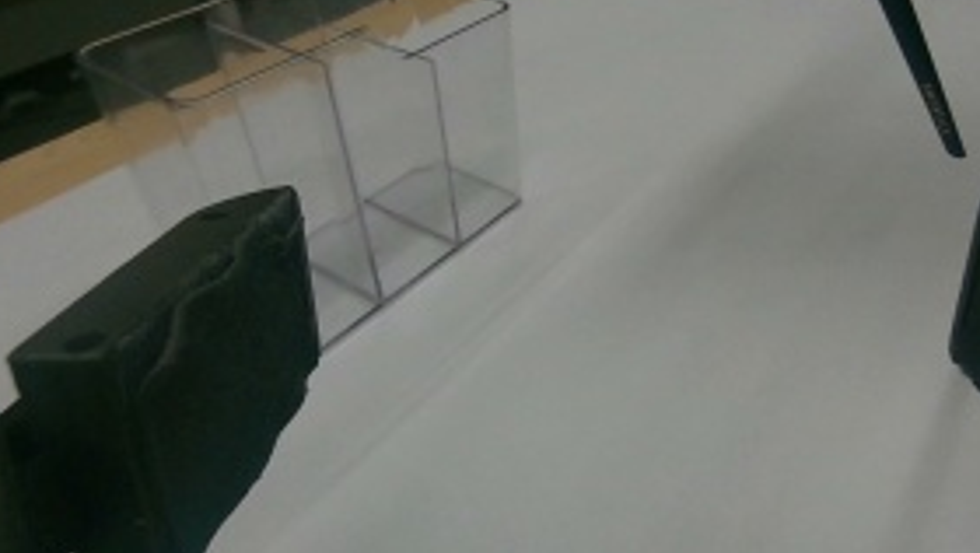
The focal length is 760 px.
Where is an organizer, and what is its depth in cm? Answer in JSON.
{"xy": [320, 85], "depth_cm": 22.0}
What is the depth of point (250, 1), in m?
0.254
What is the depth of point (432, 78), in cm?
25.6
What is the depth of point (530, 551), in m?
0.203
